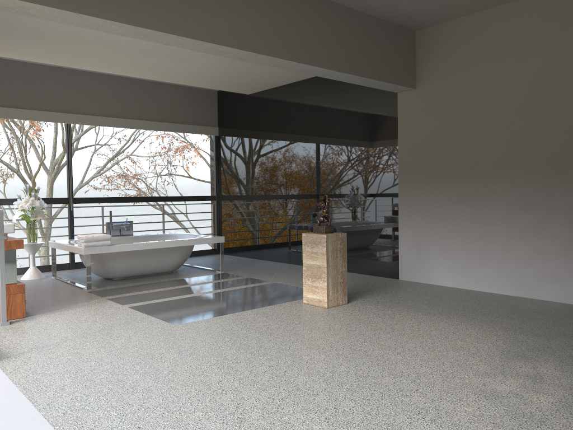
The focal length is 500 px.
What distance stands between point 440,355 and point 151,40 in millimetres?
3176

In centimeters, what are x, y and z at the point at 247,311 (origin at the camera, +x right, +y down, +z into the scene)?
(-37, 94, 460)

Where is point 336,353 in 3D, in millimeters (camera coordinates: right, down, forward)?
(338, 968, 3349)

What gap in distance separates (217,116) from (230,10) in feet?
16.5

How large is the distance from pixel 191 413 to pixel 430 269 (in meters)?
4.04

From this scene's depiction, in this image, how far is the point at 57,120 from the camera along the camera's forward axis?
7.27 metres

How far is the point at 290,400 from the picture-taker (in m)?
2.60

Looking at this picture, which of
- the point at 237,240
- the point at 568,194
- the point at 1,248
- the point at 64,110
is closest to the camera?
the point at 1,248

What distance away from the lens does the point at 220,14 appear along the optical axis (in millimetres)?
4080

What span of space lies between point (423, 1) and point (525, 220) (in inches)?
95.9

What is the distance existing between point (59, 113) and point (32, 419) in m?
5.84

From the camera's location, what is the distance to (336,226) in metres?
6.96

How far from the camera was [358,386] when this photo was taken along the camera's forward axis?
278cm

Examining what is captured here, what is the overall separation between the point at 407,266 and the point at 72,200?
4.95m

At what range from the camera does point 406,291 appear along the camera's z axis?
544cm

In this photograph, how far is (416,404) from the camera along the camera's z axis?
252 centimetres

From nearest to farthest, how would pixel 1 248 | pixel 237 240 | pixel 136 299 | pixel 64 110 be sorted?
pixel 1 248
pixel 136 299
pixel 64 110
pixel 237 240

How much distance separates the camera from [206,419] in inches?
94.1

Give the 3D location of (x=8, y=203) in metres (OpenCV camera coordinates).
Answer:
(-3.86, -0.09, 6.90)

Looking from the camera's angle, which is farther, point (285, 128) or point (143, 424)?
point (285, 128)

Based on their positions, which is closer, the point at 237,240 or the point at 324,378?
the point at 324,378

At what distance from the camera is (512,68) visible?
5057 millimetres

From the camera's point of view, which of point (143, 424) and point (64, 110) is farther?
point (64, 110)
